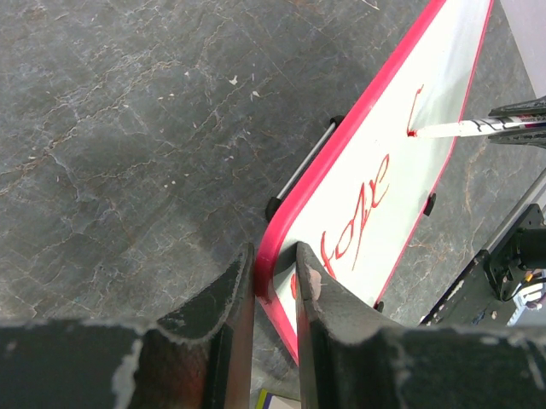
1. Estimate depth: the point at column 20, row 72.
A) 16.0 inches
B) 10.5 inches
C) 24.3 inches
B) 10.5 inches
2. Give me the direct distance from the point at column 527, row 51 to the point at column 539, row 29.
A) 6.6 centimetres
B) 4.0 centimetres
B) 4.0 centimetres
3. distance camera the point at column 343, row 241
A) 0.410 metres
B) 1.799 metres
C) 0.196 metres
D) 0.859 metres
C) 0.196 metres
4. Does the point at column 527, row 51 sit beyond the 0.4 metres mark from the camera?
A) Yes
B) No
A) Yes
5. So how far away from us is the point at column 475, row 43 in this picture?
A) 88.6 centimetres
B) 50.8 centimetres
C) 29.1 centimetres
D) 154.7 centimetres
C) 29.1 centimetres
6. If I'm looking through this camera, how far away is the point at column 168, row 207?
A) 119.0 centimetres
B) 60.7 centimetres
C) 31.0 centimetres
C) 31.0 centimetres
